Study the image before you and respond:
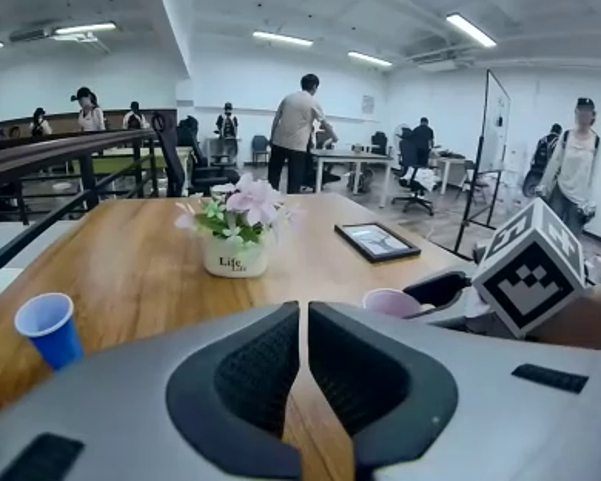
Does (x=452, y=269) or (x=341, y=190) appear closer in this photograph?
(x=452, y=269)

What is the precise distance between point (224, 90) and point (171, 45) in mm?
2511

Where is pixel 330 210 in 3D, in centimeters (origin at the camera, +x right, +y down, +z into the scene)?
(11.3, -11.1, 86.3)

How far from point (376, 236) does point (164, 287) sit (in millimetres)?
528

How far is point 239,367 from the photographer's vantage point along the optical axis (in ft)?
0.252

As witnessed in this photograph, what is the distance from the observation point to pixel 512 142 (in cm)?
338.8

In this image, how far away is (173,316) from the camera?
33.5 centimetres

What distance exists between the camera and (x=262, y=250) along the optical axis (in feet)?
1.435

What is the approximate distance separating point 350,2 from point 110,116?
548.8 centimetres

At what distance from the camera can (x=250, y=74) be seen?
458.5 cm

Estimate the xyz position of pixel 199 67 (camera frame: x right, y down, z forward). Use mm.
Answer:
(-2360, -3868, 4119)

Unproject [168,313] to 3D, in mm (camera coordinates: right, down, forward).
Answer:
(-203, 121, 339)

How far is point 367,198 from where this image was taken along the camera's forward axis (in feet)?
12.454

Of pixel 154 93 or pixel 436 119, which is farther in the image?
pixel 436 119

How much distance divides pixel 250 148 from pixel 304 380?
19.308ft

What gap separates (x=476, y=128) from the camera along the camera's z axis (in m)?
3.985

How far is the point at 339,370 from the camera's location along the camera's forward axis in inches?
3.69

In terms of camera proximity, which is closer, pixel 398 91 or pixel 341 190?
pixel 341 190

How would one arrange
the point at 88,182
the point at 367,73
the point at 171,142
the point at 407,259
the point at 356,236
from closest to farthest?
the point at 407,259
the point at 356,236
the point at 88,182
the point at 171,142
the point at 367,73

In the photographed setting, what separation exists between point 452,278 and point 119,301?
0.492 meters

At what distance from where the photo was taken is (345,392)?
0.304 ft

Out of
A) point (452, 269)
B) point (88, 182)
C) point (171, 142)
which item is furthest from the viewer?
point (171, 142)

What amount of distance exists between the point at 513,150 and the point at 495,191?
2.129 meters
